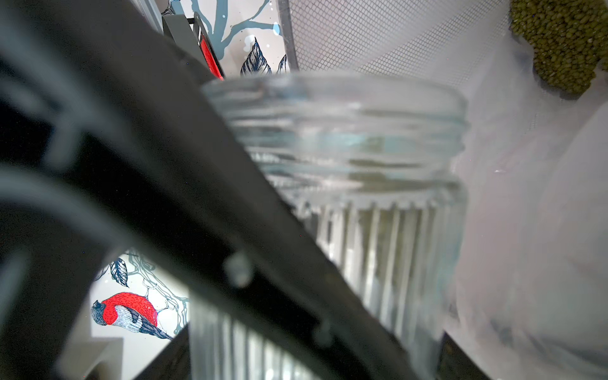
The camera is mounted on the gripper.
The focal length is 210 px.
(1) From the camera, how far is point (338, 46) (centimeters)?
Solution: around 19 centimeters
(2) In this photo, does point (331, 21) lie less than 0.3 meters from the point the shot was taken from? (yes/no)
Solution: yes
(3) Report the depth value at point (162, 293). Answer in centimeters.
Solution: around 56 centimeters
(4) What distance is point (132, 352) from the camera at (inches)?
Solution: around 22 inches
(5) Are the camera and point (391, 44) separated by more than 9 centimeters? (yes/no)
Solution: yes
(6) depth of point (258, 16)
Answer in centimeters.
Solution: around 55 centimeters
